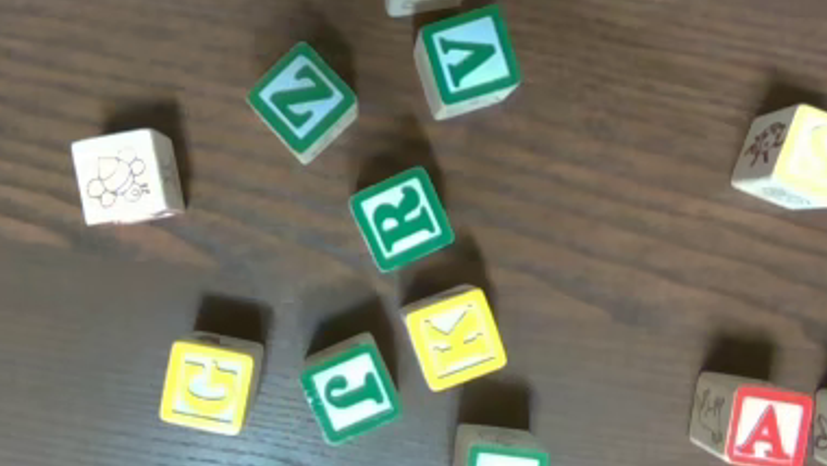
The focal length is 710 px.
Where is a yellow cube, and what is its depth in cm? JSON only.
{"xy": [449, 321], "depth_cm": 25.6}
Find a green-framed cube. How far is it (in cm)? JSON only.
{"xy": [303, 103], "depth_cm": 25.2}
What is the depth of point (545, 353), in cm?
28.7
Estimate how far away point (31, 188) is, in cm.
28.3
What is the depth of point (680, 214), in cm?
28.5
